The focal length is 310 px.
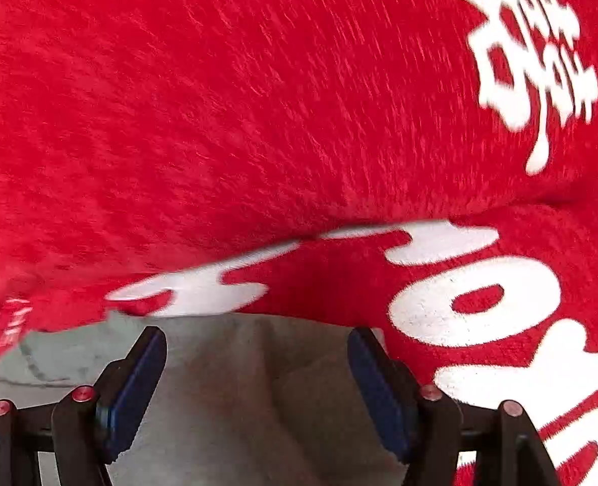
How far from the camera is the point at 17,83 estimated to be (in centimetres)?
11.7

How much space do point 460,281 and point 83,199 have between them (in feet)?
0.85

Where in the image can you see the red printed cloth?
(214, 109)

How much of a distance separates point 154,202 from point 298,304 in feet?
0.38

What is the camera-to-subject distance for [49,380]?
17.6 cm

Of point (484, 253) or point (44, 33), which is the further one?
point (484, 253)

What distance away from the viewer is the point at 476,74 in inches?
5.80

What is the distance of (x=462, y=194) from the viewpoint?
201 millimetres

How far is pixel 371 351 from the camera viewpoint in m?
0.10

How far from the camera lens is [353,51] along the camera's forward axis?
14.0cm

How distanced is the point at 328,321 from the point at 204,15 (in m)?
0.19

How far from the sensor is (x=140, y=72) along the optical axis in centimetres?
13.2

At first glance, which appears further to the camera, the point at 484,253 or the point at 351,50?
the point at 484,253

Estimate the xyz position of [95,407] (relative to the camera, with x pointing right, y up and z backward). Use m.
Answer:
(-0.051, -0.043, -0.059)

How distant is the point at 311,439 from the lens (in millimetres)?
128

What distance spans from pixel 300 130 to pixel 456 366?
159 mm

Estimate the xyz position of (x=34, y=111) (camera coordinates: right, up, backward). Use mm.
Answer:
(-162, 87, -129)
